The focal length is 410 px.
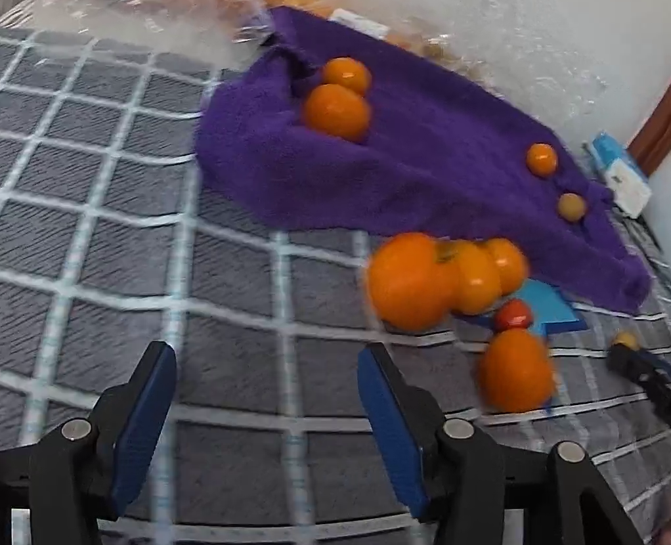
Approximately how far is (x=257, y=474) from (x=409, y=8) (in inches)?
17.96

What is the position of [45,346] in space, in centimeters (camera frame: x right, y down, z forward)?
(-9.1, 2.6, 10.4)

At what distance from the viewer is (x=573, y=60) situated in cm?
40.3

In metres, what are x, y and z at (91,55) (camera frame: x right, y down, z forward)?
(-0.142, -0.131, 0.184)

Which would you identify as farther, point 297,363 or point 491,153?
point 491,153

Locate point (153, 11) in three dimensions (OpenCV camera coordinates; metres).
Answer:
(-0.119, -0.182, 0.217)

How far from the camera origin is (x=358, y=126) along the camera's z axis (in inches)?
8.58

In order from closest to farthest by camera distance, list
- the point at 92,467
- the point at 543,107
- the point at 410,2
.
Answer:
the point at 92,467, the point at 410,2, the point at 543,107

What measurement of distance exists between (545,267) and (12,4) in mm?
603

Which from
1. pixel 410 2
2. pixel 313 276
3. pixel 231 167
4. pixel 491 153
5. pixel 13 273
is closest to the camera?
pixel 13 273

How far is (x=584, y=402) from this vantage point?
0.673ft

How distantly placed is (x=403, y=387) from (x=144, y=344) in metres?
0.083

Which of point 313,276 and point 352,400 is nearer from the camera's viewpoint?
point 352,400

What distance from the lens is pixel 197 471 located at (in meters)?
0.105

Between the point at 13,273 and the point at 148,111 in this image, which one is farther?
the point at 148,111

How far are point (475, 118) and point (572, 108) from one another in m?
0.226

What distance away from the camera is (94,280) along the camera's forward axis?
12.5cm

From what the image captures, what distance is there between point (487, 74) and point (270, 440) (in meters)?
0.425

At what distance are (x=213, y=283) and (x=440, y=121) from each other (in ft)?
0.867

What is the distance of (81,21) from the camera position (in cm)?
18.7

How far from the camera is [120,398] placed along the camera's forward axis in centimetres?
7.9

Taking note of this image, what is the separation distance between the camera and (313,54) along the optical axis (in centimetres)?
29.4

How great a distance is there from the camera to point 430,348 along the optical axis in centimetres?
17.5
